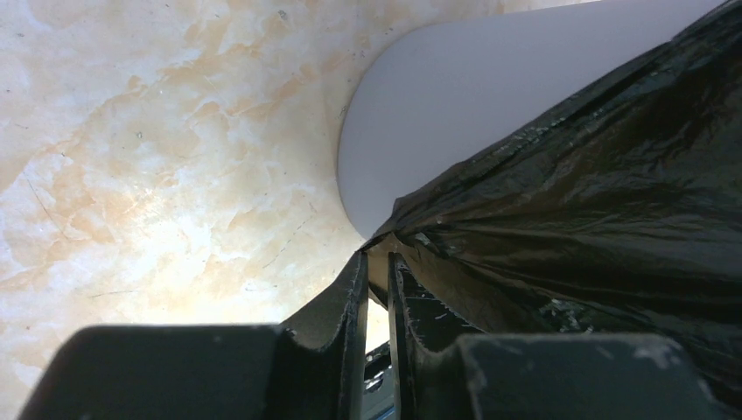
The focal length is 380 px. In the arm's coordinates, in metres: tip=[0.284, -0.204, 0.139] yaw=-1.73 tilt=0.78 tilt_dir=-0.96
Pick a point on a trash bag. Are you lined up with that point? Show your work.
Trash bag: at (570, 235)
Spot straight below the gripper: (265, 184)
Offset right in the image ≈ 0.046 m
Offset up in the image ≈ 0.016 m, ignoring height (the point only appears below the landing spot because of the viewpoint)
Image right, in the arm's axes = (cos(yaw), sin(yaw)) = (cos(-1.73), sin(-1.73)) = (-0.159, -0.987)
Image up, in the arm's axes = (-sin(yaw), cos(yaw)) = (0.987, -0.159)
Move = offset right · image right + offset up · image up = 0.046 · (-0.159, -0.987) + 0.016 · (0.987, -0.159) = (0.008, -0.048) m
Goal = tip + move = (0.284, -0.204) + (0.008, -0.048) = (0.292, -0.252) m
Distance to move = √(0.008² + (-0.048)²) = 0.049 m
Lined up (within 0.02 m)? 0.049 ≥ 0.02, so no
